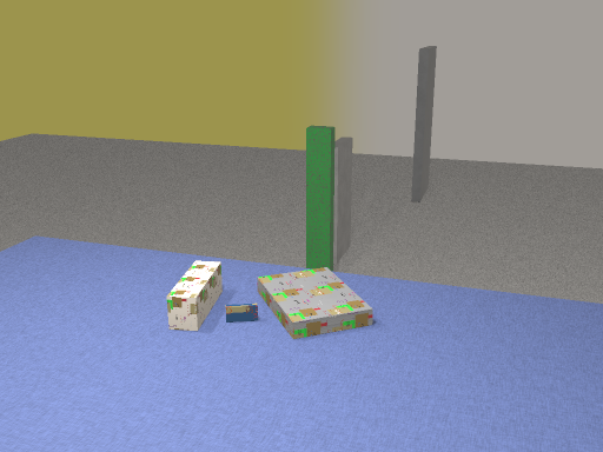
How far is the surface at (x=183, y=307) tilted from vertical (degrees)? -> 0°
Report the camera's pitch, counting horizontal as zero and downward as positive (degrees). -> 18°
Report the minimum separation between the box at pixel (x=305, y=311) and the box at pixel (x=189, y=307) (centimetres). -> 6.5 centimeters
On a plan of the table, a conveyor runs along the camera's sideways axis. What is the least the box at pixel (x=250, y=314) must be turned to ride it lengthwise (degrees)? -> 7°
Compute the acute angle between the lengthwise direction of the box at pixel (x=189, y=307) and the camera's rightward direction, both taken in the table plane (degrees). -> 82°
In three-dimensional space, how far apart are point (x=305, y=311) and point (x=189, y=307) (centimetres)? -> 18.8 centimeters
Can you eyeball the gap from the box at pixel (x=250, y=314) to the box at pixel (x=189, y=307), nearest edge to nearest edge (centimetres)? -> 3.7 centimeters
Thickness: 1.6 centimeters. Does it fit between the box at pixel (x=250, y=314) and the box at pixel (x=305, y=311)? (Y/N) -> Y
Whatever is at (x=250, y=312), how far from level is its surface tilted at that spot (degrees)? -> 89°
